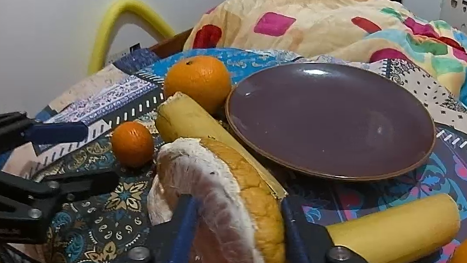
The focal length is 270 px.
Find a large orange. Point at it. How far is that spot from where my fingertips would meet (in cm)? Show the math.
Where the fingertips would meet: at (238, 212), depth ~ 12.9 cm
Large orange: at (197, 84), depth ~ 23.3 cm
Forward = object depth - fingertip depth = 23.3 - 12.9 = 10.4 cm
Right of the fingertips ~ -3.5 cm
Down from the fingertips ~ -8.3 cm
Straight-line distance = sqrt(forward**2 + right**2 + down**2) = sqrt(10.4**2 + (-3.5)**2 + (-8.3)**2) = 13.8 cm
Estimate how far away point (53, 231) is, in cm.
15.3
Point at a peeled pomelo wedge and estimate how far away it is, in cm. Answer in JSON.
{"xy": [244, 241], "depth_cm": 9.4}
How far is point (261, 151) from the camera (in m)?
0.18
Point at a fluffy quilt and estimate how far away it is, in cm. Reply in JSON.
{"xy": [331, 23], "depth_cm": 54.8}
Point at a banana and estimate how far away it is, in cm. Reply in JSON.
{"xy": [201, 123], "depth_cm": 16.9}
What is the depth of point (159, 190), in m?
0.15
